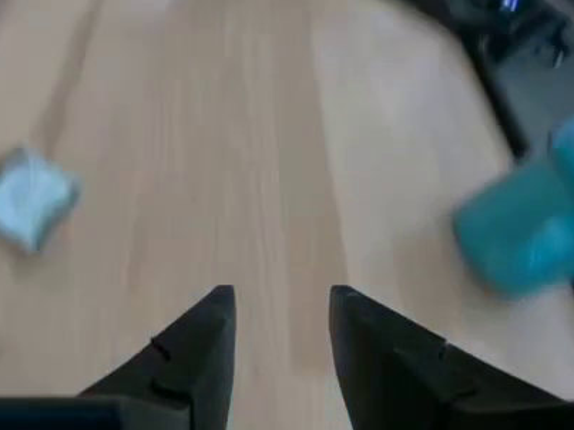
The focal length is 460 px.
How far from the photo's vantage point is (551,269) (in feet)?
1.167

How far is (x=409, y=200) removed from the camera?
1.323 feet

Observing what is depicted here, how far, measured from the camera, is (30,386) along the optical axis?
6.36 inches

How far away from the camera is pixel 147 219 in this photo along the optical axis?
23.2cm

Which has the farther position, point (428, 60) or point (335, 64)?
point (428, 60)

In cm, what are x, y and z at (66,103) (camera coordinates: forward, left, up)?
(23.9, 12.0, 6.1)

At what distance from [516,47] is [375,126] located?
9.658 feet

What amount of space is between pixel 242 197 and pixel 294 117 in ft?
0.354

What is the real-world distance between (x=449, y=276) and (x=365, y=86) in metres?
0.207

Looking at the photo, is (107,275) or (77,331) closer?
(77,331)

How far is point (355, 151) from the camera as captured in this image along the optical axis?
1.285 ft

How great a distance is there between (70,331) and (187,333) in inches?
5.17

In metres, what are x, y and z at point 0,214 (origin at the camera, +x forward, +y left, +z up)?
(0.181, 0.120, 0.000)

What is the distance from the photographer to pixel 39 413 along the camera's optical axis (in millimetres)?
32

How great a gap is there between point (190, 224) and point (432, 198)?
0.257 m

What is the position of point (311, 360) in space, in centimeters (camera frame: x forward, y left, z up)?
(25.0, -1.2, -7.9)

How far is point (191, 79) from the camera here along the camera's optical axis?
0.313 meters

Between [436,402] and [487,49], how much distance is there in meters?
0.772

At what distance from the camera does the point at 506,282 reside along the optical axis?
1.230ft

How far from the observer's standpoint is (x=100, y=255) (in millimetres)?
206

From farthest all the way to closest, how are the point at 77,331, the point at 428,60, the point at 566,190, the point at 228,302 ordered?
the point at 428,60
the point at 566,190
the point at 77,331
the point at 228,302

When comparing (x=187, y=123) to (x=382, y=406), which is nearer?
(x=382, y=406)

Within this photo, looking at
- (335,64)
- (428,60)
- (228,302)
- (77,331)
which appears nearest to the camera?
(228,302)
